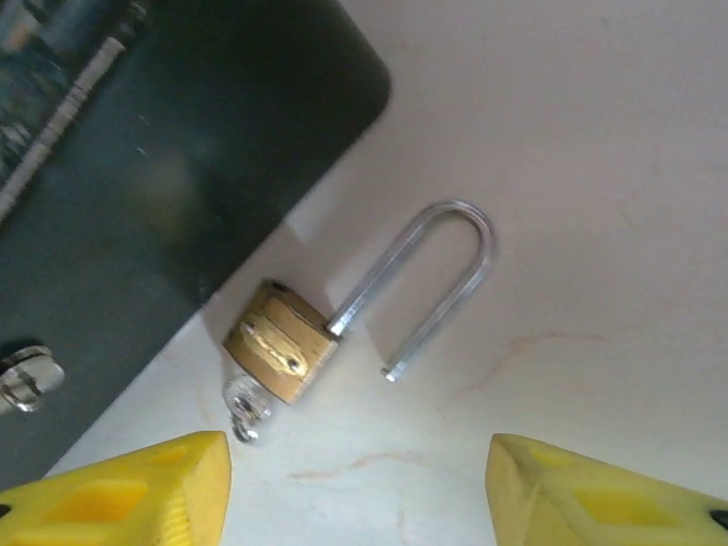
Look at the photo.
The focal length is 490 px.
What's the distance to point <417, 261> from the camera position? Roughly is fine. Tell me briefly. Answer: Estimated at 14 cm.
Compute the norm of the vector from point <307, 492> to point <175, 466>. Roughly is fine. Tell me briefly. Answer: Somewhere around 9 cm.
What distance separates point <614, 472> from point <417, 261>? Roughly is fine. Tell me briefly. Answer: ~8 cm
